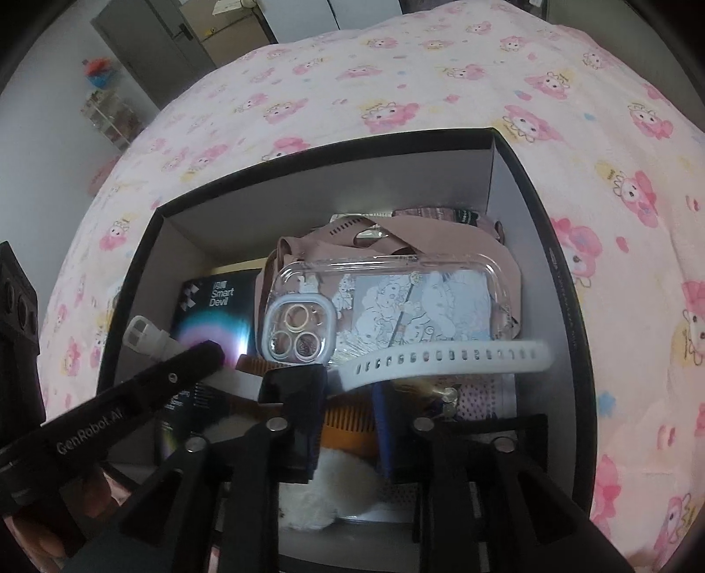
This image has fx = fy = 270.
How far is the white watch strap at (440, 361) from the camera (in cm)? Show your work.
Real span ≈ 1.5 cm
Opposite edges: (438, 341), (442, 376)
Span in the image = √((442 - 438)² + (376 - 341)²) = 35 px
Depth = focal length × real span / span in the image = 270 × 1.5 / 35 = 11.6 cm
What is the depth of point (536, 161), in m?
0.209
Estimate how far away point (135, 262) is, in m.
0.185
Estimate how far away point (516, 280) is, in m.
0.142
